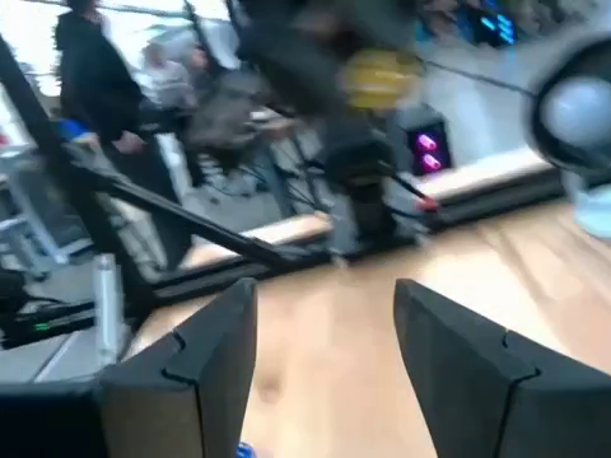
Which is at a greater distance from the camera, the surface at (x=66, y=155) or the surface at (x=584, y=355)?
The surface at (x=66, y=155)
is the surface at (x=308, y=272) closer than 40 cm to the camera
No
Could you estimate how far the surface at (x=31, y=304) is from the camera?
66.0 cm
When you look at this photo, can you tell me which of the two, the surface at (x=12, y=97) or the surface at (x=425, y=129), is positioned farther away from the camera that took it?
The surface at (x=425, y=129)
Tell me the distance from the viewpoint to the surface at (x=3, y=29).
45.9 cm
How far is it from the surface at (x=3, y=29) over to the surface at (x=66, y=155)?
15.2 cm
